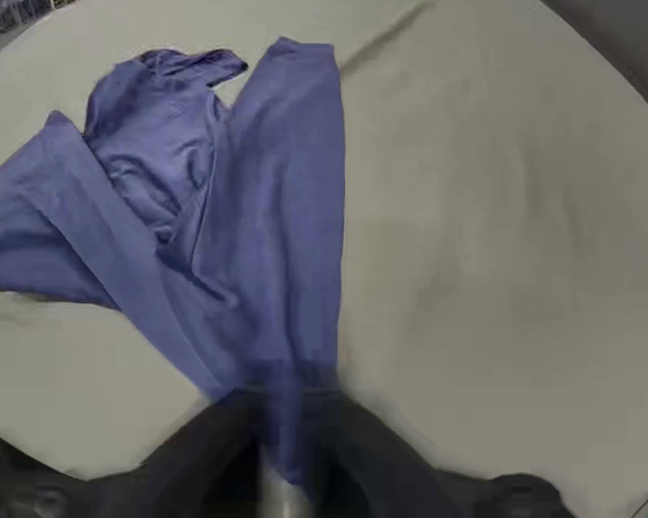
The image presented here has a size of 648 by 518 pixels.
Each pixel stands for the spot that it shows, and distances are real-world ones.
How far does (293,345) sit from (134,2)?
111.6cm

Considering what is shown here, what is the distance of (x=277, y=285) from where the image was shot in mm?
243

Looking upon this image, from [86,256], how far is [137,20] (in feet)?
2.37

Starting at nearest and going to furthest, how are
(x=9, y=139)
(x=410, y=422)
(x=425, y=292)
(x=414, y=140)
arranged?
(x=410, y=422) → (x=425, y=292) → (x=414, y=140) → (x=9, y=139)

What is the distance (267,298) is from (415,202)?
14.6 cm

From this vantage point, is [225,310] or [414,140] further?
[414,140]

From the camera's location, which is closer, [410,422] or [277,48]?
[410,422]

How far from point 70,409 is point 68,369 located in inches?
1.31

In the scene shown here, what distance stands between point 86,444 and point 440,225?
32.3cm

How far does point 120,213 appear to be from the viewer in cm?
27.3

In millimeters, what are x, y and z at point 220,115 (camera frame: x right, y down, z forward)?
(-113, -158, 337)

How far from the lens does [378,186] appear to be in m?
0.29

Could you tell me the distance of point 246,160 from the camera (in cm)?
30.0

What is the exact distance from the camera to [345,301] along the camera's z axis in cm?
24.0

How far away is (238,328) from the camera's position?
231 mm

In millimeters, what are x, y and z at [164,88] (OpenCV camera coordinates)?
(-209, -223, 374)

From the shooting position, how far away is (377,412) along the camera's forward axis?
0.663 ft

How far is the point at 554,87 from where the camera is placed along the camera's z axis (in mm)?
368

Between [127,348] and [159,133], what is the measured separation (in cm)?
24.2

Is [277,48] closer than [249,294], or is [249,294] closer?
[249,294]

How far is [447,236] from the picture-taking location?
10.28 inches

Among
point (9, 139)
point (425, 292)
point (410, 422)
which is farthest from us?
point (9, 139)

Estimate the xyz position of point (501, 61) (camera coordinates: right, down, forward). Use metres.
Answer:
(0.273, -0.278, 0.402)
